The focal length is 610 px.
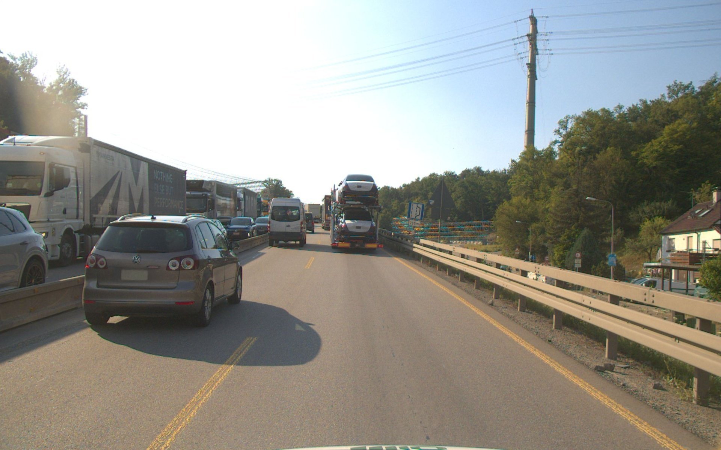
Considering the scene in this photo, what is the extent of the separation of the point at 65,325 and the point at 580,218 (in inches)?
2415

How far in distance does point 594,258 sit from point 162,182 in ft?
142

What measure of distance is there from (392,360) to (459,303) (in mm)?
5308

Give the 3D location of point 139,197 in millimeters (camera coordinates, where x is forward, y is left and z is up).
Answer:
(25622, 9572, 965)

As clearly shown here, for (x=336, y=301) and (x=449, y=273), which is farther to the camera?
(x=449, y=273)

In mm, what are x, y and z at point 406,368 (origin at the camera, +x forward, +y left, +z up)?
(6558, -439, -1518)

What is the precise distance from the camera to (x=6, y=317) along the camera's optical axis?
8.22 m

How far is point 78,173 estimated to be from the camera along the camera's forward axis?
19644mm

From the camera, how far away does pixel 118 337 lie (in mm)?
7927

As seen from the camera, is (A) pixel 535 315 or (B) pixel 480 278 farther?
(B) pixel 480 278

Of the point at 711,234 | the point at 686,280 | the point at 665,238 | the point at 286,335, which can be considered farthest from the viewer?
the point at 665,238

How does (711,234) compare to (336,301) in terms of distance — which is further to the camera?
(711,234)

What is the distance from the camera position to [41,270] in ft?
36.4

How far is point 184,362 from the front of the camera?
666 centimetres

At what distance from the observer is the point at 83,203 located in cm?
2000

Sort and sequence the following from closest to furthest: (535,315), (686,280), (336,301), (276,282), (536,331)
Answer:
(536,331) → (535,315) → (336,301) → (276,282) → (686,280)

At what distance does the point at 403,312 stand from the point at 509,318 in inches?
70.4

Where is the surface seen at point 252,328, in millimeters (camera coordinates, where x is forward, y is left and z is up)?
(8890, 1671, -1504)

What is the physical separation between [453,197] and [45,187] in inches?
554

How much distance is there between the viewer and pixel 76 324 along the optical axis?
7855 mm

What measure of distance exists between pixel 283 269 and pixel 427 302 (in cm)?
798

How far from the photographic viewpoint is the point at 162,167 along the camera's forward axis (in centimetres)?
2909

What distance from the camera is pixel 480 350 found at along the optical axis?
7561 millimetres
